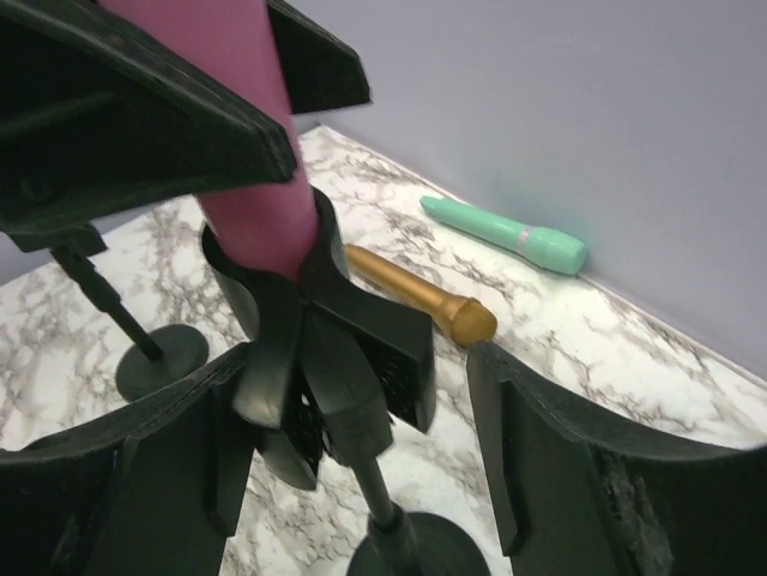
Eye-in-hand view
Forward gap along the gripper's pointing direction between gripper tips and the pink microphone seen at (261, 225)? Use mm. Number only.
17
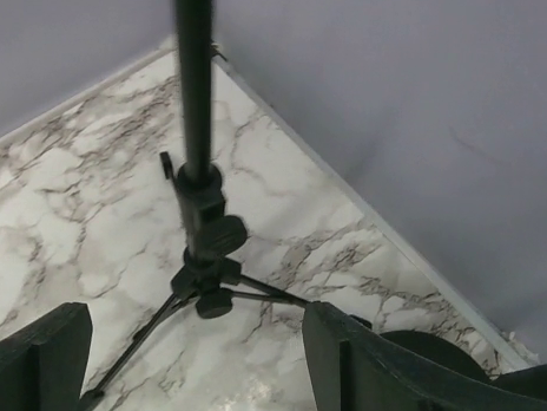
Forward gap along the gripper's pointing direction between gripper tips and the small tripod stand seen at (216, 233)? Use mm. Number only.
44
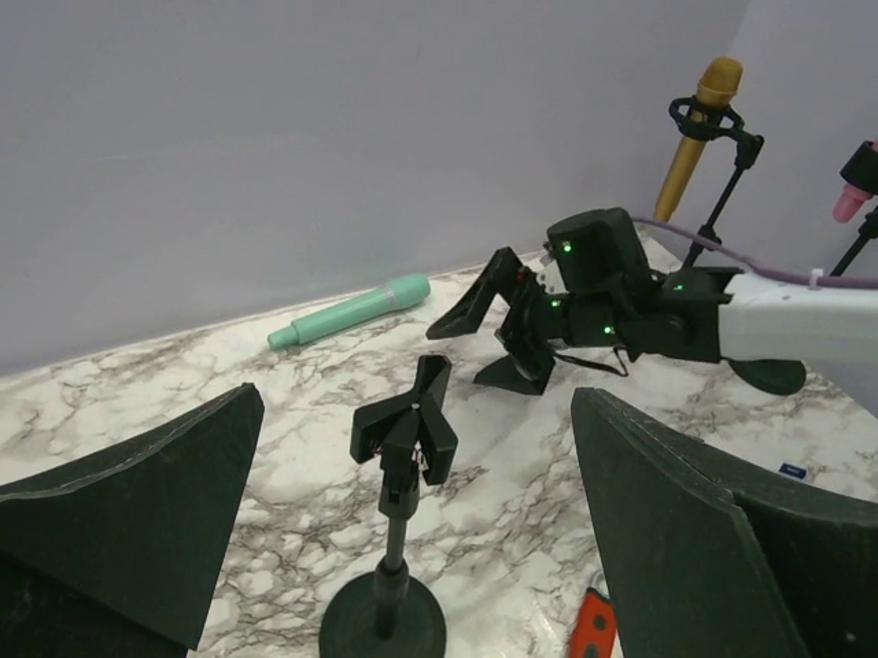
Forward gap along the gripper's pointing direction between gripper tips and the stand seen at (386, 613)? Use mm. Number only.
17
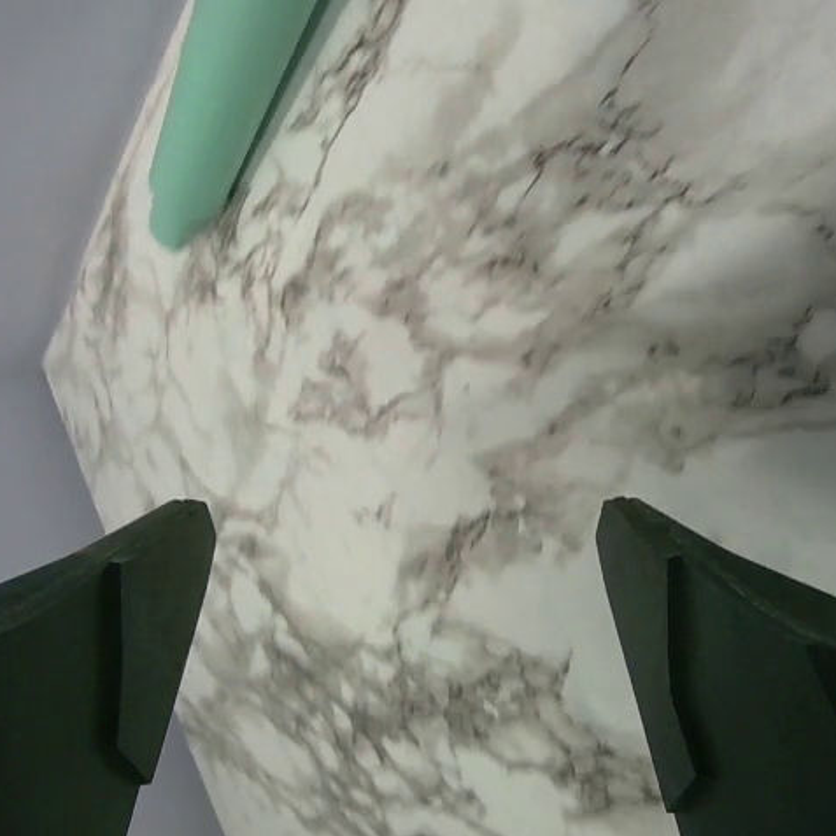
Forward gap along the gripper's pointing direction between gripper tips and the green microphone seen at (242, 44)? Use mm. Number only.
162
